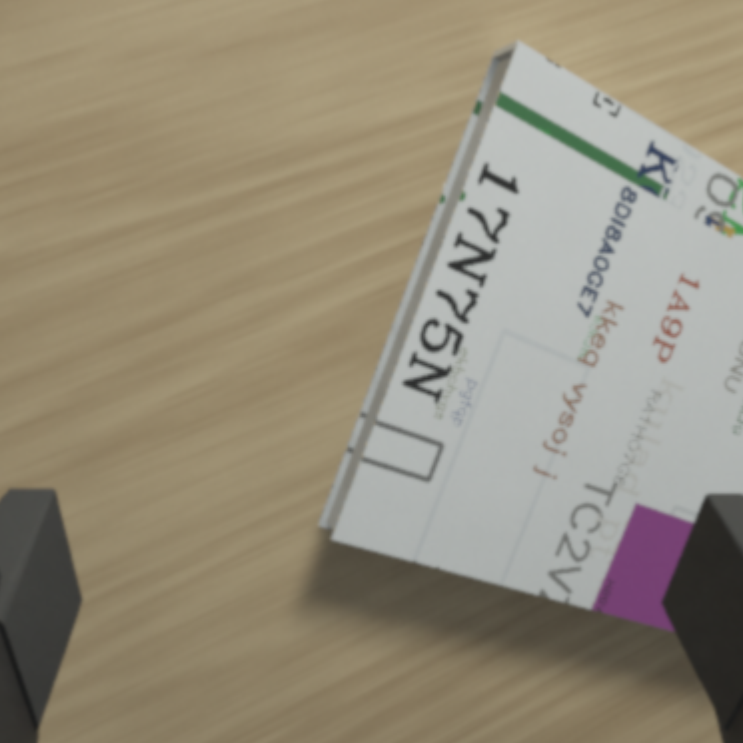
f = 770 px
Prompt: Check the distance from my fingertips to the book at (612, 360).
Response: 0.154 m

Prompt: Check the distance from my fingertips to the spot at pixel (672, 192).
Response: 0.176 m

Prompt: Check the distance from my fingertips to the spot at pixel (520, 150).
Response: 0.145 m

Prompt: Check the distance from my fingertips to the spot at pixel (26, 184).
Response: 0.134 m

